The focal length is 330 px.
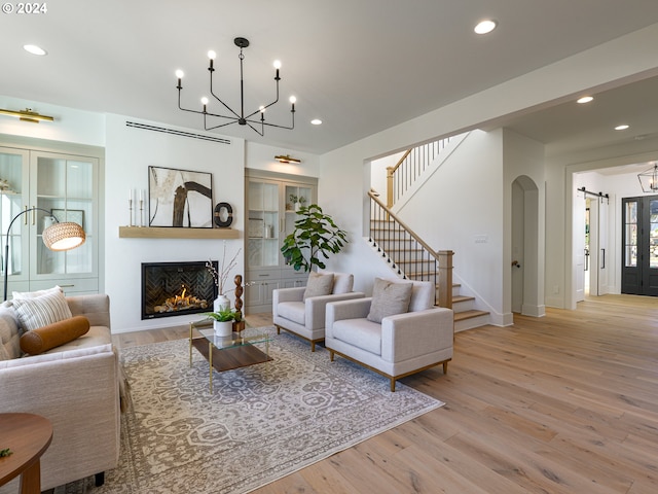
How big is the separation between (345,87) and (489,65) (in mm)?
1462

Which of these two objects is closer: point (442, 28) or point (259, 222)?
point (442, 28)

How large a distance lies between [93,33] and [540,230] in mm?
6607

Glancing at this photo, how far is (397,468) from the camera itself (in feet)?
6.20

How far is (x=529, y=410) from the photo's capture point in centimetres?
255

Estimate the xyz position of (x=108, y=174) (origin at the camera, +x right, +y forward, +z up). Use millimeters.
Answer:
(-3016, 4523, 991)

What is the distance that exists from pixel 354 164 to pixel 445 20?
326 cm

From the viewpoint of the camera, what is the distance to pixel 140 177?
15.5ft

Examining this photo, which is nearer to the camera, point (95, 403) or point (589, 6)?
point (95, 403)

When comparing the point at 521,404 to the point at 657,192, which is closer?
the point at 521,404

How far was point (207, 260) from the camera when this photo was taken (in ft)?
17.3

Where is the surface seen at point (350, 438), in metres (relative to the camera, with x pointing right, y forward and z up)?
(0.14, 2.16, -1.25)

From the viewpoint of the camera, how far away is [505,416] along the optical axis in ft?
8.08

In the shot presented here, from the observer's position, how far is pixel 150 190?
4805 millimetres

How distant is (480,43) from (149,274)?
493cm

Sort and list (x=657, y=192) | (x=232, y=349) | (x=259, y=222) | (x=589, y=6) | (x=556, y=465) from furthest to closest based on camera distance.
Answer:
(x=657, y=192) > (x=259, y=222) > (x=232, y=349) > (x=589, y=6) > (x=556, y=465)

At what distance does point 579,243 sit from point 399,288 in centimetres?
615

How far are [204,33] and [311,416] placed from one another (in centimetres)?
315

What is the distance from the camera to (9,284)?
13.6ft

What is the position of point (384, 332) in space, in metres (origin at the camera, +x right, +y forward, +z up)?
(0.48, 2.86, -0.74)

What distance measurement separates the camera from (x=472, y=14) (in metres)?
2.49

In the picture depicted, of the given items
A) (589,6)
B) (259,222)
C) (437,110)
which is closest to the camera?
(589,6)

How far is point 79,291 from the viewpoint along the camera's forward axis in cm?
453
